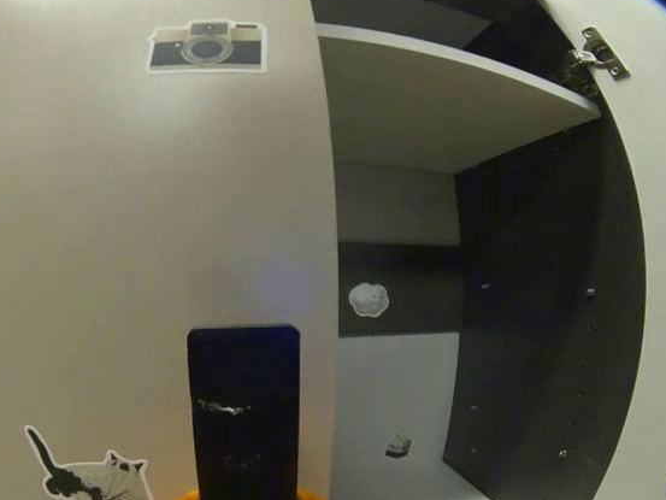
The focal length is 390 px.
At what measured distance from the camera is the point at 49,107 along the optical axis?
119mm

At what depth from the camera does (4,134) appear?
111mm

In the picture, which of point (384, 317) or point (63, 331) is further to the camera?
point (384, 317)

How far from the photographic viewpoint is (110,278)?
118 millimetres

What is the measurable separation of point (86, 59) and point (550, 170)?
365mm

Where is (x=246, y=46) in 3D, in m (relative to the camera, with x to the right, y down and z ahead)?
(-0.031, -0.104, 0.146)

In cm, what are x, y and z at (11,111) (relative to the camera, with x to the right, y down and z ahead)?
(-12.8, -7.9, 11.3)

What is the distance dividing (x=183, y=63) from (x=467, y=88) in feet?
0.698

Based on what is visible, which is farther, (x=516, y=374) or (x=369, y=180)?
(x=369, y=180)

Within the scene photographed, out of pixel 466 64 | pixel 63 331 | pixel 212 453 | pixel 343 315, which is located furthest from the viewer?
pixel 343 315

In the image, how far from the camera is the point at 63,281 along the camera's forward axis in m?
0.113

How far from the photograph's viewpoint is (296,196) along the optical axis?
142 millimetres

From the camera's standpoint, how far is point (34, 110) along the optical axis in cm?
11.6

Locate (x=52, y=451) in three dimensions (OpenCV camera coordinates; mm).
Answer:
(-108, 86, 100)

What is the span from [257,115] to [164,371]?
11.6cm

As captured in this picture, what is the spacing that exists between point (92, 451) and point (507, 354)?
39.3 cm

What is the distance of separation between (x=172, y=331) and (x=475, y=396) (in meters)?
0.415

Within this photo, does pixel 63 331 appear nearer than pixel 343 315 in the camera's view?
Yes

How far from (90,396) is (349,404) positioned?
1.245 ft

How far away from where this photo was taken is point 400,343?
1.502ft

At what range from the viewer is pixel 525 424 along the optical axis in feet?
1.056

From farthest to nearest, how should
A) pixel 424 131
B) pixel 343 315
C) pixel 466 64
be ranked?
pixel 343 315, pixel 424 131, pixel 466 64

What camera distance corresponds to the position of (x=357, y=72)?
249 millimetres
